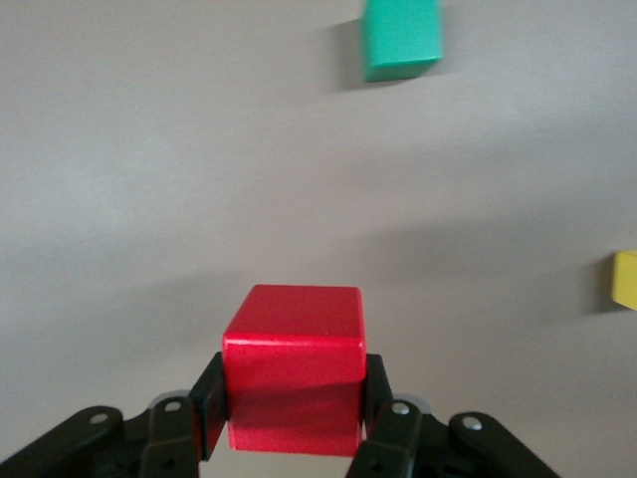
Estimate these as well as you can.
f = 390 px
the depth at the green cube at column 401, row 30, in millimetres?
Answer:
268 millimetres
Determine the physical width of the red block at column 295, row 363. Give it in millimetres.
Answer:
50 millimetres
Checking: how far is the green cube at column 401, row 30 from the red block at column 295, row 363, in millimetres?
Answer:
242 millimetres
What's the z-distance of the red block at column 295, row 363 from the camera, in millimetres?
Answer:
133 millimetres
